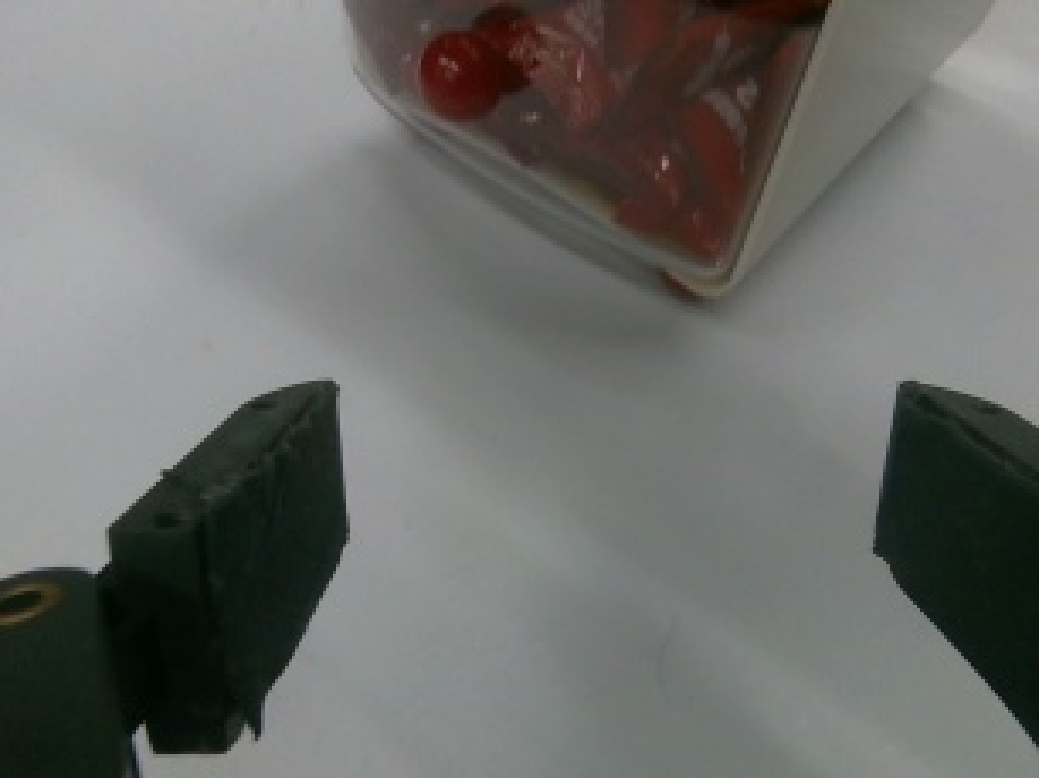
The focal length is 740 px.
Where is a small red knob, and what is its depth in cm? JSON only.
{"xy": [460, 76], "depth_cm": 14.1}
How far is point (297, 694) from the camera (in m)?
0.13
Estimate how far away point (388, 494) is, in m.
0.15
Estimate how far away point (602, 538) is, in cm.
15.1
